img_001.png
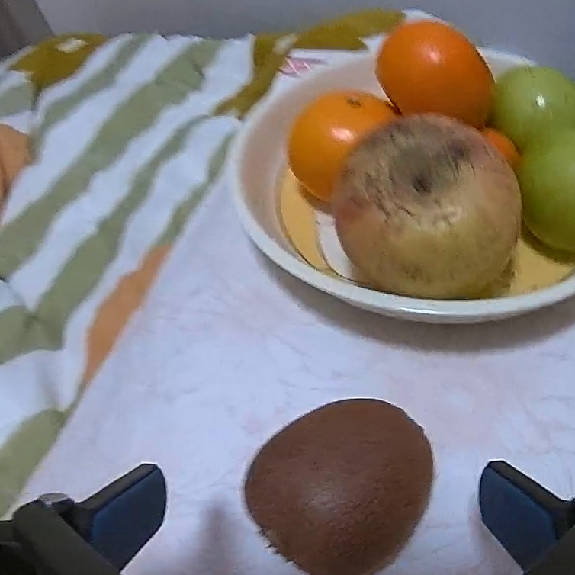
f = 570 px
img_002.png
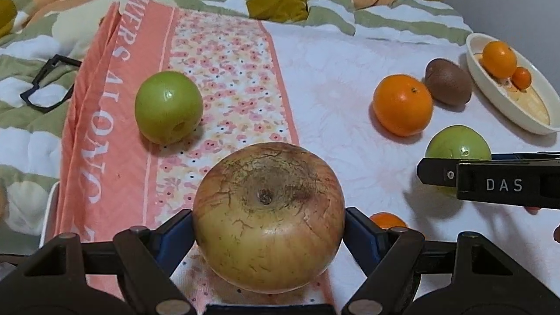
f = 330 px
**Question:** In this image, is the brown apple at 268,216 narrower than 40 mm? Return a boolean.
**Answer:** False

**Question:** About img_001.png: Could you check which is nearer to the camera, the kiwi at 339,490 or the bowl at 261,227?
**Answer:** The kiwi.

